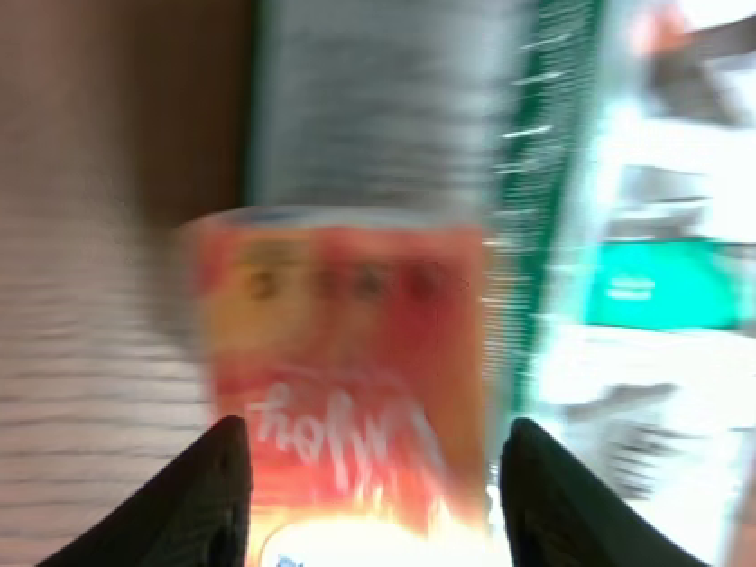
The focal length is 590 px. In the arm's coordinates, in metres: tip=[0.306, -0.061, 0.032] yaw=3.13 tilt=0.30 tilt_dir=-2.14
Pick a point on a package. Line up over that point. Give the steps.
Package: pixel (340, 288)
Spot straight below the gripper: (361, 444)
Offset right in the picture ~ -0.003 m
Offset up in the picture ~ 0.027 m
Picture right, in the arm's axes = (cos(yaw), sin(yaw)) = (cos(3.13), sin(3.13)) = (-1.000, 0.012)
Picture up, in the arm's axes = (-sin(yaw), cos(yaw)) = (-0.012, -1.000)
Move = offset right * picture right + offset up * picture up = -0.003 * (-1.000, 0.012) + 0.027 * (-0.012, -1.000) = (0.003, -0.027) m
Target = tip + move = (0.306, -0.061) + (0.003, -0.027) = (0.309, -0.088) m
Distance to move = sqrt(0.003**2 + (-0.027)**2) = 0.027 m
Lined up before moving (within 0.02 m)? 0.027 >= 0.02, so no
